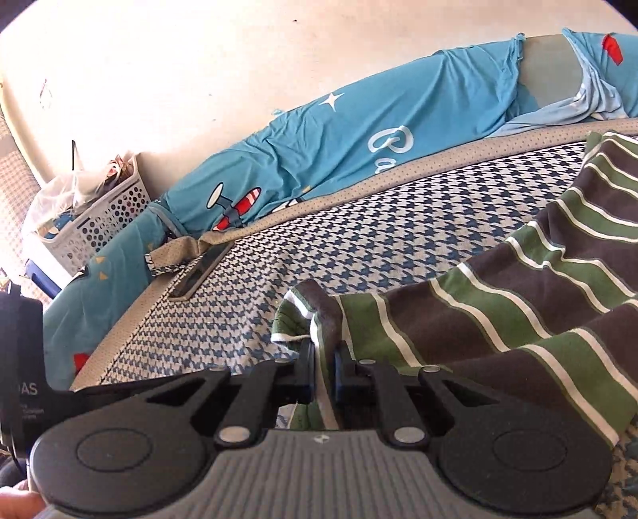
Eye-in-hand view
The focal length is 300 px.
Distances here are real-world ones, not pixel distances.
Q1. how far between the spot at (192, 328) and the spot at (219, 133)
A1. 47.1 centimeters

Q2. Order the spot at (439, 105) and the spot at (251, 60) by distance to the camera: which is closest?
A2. the spot at (439, 105)

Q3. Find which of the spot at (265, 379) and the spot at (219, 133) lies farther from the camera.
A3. the spot at (219, 133)

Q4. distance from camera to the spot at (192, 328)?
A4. 41.0 centimeters

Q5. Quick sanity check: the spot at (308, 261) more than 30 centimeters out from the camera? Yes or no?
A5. yes

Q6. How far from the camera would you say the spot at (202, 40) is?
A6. 47.1 centimeters

